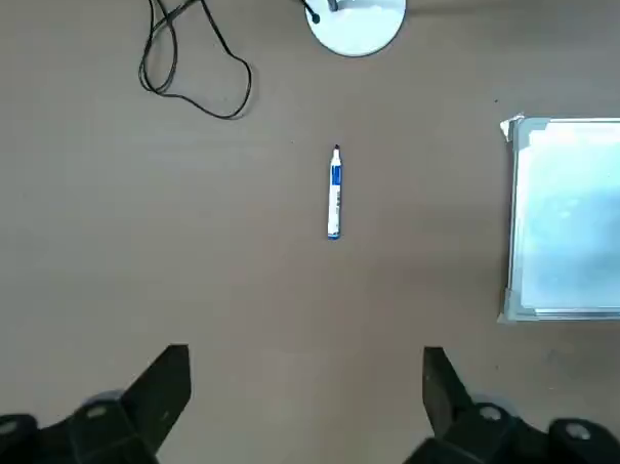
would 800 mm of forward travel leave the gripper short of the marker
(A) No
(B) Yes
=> A
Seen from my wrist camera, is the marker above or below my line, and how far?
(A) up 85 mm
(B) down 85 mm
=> A
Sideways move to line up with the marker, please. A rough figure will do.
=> Right 9 mm
